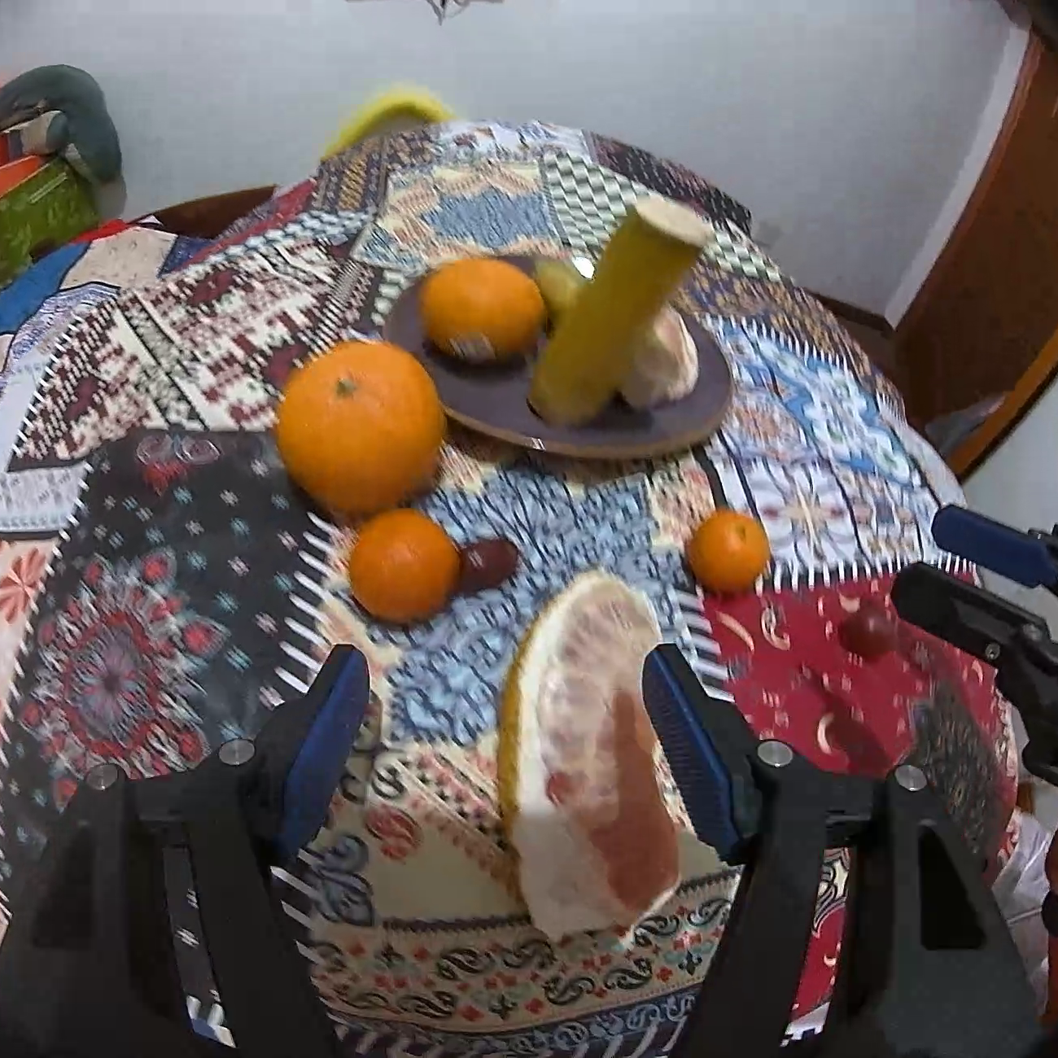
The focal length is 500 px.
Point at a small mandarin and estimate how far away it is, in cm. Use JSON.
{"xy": [404, 564], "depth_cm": 15.3}
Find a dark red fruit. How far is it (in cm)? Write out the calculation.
Position in the image: (487, 562)
Edges: (479, 541), (492, 588)
Span in pixels = √((492 − 479)² + (588 − 541)²) = 49 px
Real span ≈ 1.8 cm
Distance from the camera = focal length × real span ÷ span in pixels = 500 × 1.8 ÷ 49 = 18.4 cm
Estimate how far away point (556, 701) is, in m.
0.134
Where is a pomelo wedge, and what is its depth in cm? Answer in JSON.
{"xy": [589, 749], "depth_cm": 12.9}
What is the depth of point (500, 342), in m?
0.233
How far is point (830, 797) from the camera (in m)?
0.059
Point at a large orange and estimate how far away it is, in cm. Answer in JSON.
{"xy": [361, 424], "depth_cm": 16.4}
